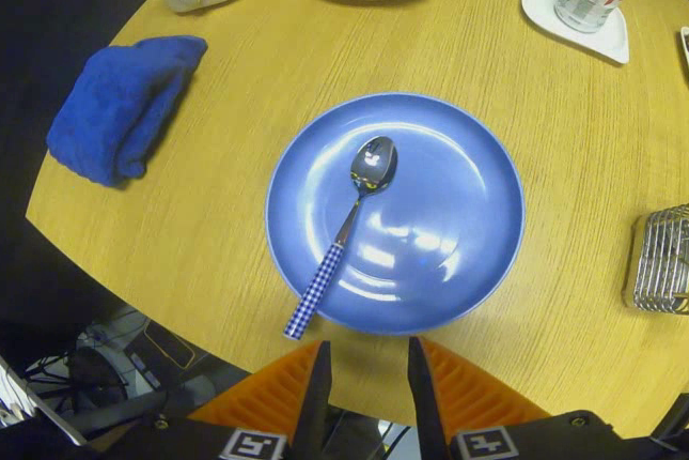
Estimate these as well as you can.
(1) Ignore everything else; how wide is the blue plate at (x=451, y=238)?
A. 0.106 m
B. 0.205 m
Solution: B
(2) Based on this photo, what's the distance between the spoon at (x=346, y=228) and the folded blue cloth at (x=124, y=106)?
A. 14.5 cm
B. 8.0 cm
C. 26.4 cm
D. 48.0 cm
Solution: C
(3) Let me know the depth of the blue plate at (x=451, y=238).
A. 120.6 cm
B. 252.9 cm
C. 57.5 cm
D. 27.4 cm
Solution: D
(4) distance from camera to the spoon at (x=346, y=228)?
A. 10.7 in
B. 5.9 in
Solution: A
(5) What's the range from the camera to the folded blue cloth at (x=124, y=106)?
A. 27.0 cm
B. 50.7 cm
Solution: A
